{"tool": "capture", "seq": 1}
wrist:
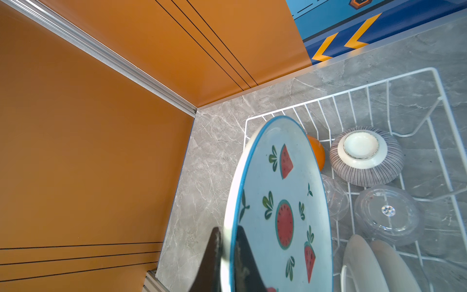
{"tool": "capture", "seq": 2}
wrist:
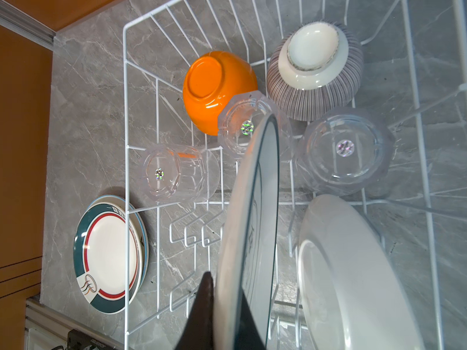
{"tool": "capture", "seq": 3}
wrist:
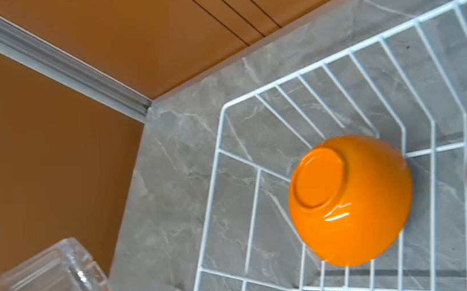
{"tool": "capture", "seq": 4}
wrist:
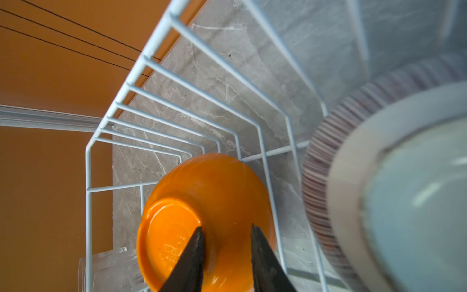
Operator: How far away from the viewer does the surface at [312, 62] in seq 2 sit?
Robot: approx. 206 mm
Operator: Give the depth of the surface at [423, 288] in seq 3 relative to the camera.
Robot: approx. 302 mm
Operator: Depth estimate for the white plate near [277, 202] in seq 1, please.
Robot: approx. 142 mm
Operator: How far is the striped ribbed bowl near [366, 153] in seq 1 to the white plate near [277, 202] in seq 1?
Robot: approx. 237 mm
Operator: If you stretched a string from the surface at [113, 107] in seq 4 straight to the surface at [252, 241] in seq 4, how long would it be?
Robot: approx. 121 mm
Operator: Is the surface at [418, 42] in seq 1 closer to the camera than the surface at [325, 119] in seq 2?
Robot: no
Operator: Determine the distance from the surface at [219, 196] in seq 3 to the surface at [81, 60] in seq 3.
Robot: approx. 449 mm
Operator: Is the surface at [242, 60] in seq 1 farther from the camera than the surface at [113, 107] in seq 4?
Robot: yes
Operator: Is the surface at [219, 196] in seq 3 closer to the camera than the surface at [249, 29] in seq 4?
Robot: no
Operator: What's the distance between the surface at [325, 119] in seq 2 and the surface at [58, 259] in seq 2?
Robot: approx. 662 mm
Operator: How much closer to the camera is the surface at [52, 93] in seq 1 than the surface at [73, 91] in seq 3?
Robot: 303 mm
